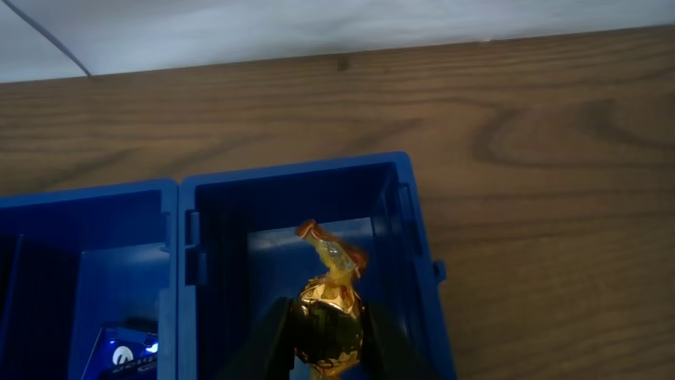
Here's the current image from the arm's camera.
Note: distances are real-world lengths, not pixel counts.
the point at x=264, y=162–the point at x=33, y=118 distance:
170 millimetres.
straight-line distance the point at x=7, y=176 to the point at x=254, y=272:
183 millimetres.
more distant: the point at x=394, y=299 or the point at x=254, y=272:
The point at x=254, y=272.
